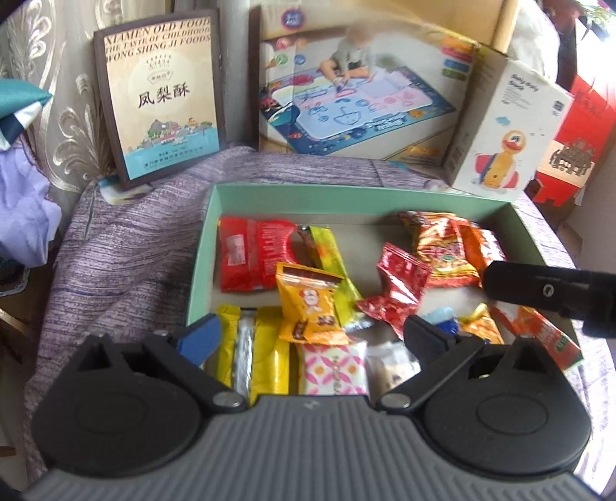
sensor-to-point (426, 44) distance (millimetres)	294
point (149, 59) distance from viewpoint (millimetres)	258
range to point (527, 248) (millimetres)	291
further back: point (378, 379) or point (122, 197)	point (122, 197)
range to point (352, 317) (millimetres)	249
